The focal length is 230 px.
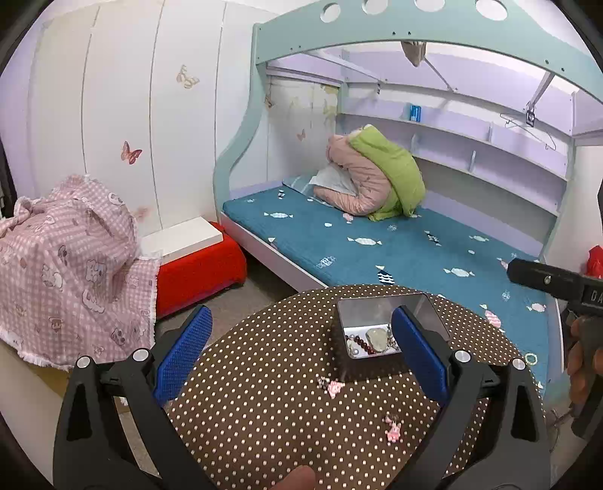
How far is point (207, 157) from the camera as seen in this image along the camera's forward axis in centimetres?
125.0

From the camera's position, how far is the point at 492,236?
1.23 metres

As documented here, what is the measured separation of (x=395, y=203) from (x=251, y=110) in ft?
3.54

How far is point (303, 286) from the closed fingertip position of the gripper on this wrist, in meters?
0.87

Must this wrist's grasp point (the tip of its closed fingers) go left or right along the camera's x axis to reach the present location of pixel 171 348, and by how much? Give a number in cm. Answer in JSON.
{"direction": "left", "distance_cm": 5.0}

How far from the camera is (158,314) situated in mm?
1006

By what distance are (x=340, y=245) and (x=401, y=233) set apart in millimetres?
407

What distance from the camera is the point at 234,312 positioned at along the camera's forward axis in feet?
4.01

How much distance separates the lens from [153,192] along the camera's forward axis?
1.10m

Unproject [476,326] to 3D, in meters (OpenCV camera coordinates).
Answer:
(0.325, 0.156, 0.318)

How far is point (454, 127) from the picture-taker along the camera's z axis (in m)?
1.19

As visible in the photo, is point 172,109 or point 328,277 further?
point 172,109

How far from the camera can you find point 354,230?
1220mm

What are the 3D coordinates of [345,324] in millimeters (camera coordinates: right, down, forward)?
(66, 124, 330)

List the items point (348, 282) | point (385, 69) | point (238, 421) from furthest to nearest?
point (385, 69) > point (348, 282) > point (238, 421)

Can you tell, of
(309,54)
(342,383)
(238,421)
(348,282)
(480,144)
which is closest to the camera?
(238,421)

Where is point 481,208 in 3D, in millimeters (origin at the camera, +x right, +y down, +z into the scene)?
(1258, -241, 1249)

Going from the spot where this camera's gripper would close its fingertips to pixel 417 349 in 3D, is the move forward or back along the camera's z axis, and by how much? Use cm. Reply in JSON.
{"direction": "back", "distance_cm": 5.1}

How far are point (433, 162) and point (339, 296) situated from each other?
1.50 meters

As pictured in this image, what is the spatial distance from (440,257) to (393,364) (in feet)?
3.20

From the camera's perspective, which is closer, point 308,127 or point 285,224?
point 285,224

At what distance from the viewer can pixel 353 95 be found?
5.498 feet

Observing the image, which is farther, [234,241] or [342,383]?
[234,241]

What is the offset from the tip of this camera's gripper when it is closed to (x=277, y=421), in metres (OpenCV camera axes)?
(-0.028, 0.172, 0.077)

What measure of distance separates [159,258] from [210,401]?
0.96 m

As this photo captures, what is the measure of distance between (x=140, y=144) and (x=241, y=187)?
2.471ft

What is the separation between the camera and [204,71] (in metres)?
0.96
